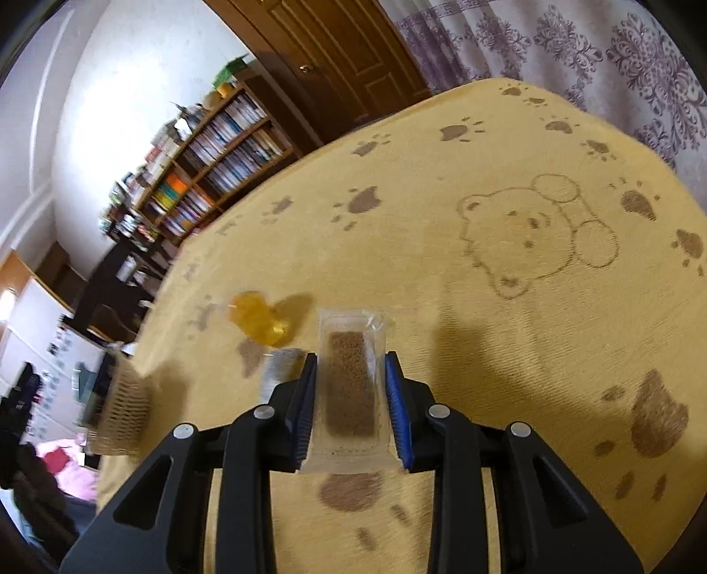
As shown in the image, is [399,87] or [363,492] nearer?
[363,492]

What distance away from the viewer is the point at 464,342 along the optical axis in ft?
0.441

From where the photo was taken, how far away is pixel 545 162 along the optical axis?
166 mm

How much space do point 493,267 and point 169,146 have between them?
2.064 m

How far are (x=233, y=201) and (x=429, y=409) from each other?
7.002 feet

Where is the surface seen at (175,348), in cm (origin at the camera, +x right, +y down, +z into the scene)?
(-25.0, 8.2, 32.2)

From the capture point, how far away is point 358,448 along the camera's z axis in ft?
0.334

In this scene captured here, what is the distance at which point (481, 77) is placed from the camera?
2.105 ft

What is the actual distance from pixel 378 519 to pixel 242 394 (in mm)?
149

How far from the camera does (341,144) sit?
413 millimetres

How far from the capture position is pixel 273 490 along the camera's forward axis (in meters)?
0.136

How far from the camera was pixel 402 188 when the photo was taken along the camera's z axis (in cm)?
24.5

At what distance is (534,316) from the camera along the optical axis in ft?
0.390

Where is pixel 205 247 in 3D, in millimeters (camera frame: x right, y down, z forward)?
(-290, -87, 478)

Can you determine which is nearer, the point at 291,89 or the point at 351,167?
the point at 351,167

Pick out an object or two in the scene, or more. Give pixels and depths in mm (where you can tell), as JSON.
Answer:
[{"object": "small amber jelly cup", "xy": [261, 320], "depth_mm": 214}, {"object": "clear wrapped snack bar", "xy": [351, 384]}, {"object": "silvery packet", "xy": [279, 371], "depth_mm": 177}]

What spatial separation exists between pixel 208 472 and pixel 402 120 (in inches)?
17.53

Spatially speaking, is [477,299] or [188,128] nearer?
[477,299]
